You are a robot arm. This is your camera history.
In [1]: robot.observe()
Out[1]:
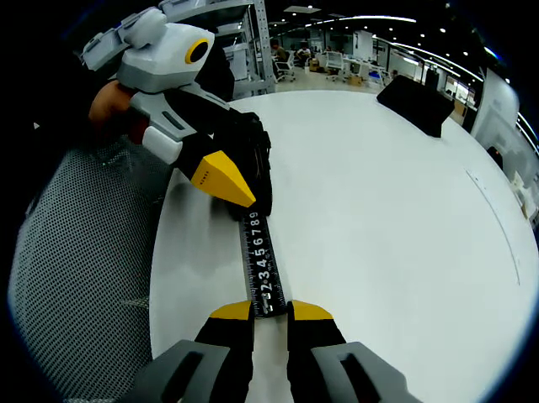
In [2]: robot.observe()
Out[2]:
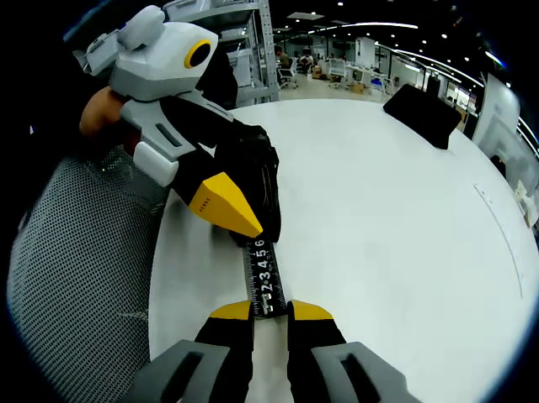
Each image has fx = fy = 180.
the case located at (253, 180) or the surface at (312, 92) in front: The case located at (253, 180).
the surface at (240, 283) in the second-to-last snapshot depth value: 5.4 inches.
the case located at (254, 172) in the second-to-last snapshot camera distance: 6.0 inches.
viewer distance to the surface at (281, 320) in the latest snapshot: 4.6 inches.
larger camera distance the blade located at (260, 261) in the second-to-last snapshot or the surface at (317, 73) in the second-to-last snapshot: The surface at (317, 73) in the second-to-last snapshot.
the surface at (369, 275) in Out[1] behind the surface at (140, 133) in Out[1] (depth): 1.1 inches.
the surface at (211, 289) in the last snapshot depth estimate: 5.4 inches.
